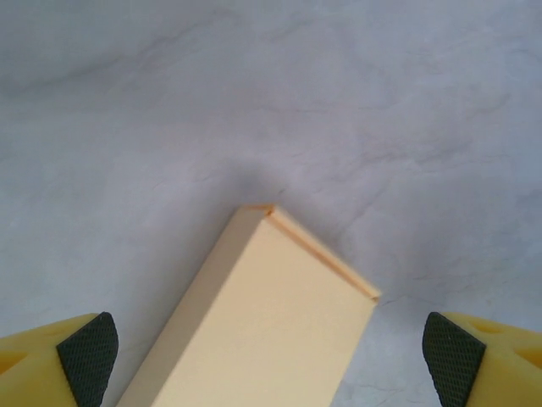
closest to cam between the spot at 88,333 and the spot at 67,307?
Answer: The spot at 88,333.
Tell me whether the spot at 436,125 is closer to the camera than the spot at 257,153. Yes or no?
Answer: No.
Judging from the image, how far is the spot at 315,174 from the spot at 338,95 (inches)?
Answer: 2.5 inches.
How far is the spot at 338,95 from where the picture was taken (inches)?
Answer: 9.7 inches.
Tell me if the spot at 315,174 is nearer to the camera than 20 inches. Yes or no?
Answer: Yes.
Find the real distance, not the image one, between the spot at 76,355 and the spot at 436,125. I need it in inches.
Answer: 12.8 inches.
